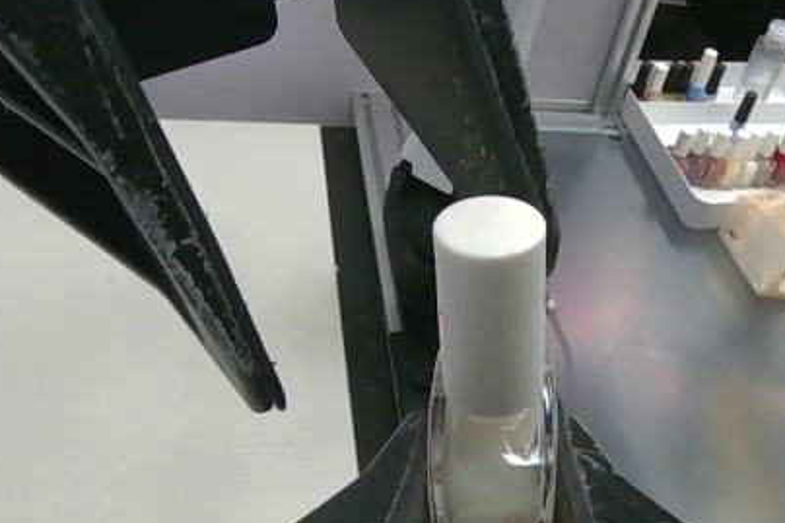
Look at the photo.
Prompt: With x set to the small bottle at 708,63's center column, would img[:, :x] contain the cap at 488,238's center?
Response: yes

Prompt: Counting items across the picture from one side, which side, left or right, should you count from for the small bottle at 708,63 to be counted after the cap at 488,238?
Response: left

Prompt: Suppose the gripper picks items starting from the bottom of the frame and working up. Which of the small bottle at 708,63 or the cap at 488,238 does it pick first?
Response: the cap

